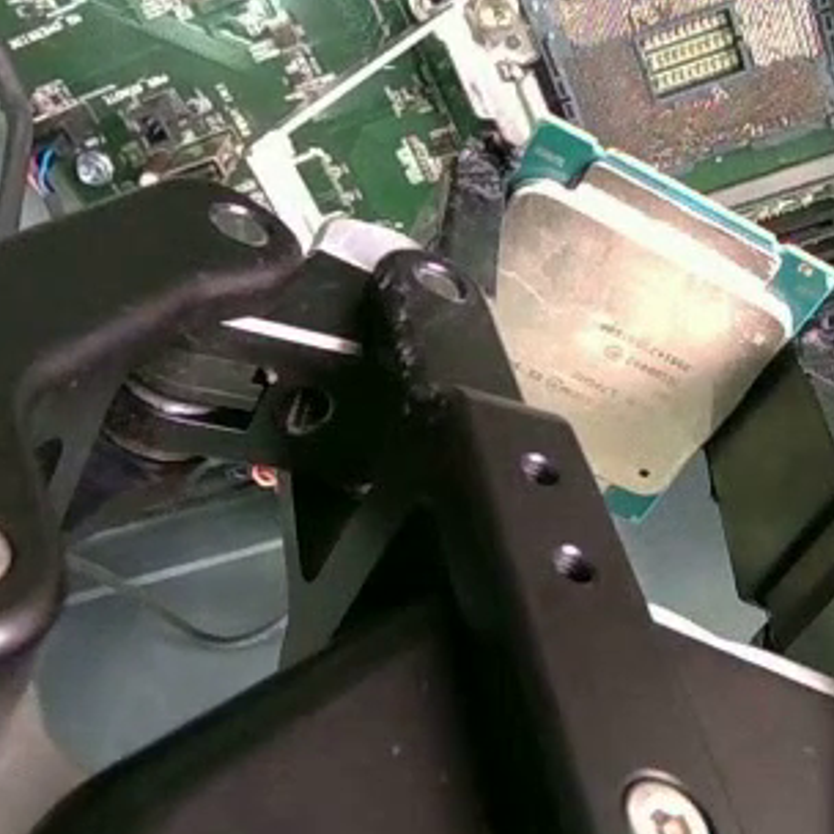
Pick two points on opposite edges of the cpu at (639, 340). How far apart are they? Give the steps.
Physical span ~ 4.0 cm
Endpoints: (496, 260), (743, 398)
Span in the image = sqrt((743 - 496)**2 + (398 - 260)**2) = 283 px
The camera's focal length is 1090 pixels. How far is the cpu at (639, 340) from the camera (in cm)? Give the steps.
Depth = focal length * physical span / span in the image = 1090 * 4.0 / 283 = 15.4 cm
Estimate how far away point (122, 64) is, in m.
0.23
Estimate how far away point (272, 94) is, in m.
0.24
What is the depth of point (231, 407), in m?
0.11
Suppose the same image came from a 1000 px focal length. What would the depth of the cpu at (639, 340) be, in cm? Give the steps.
Depth = focal length * physical span / span in the image = 1000 * 4.0 / 283 = 14.1 cm
